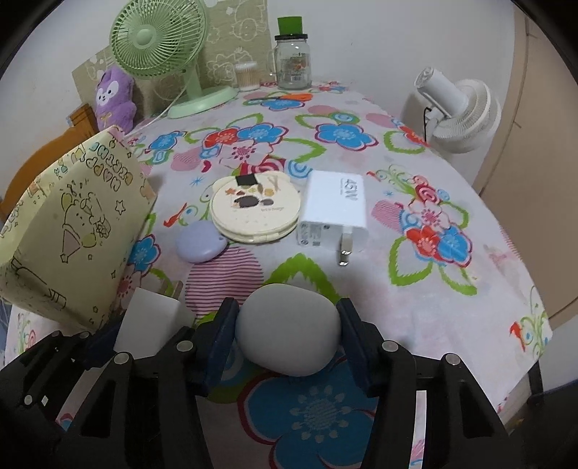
- the point at (309, 139) distance to camera (inches): 9.8
- shallower of the point at (225, 127) and the point at (115, 276): point at (115, 276)
- lens-to-point at (159, 134) distance (inches): 13.2
- lens-to-point at (465, 250) distance (inches): 5.5
- the point at (383, 152) depth (inches): 8.9
- distance camera to the point at (274, 113) (inches): 12.4
- direct distance the point at (309, 139)–the point at (465, 250) (inches): 8.3
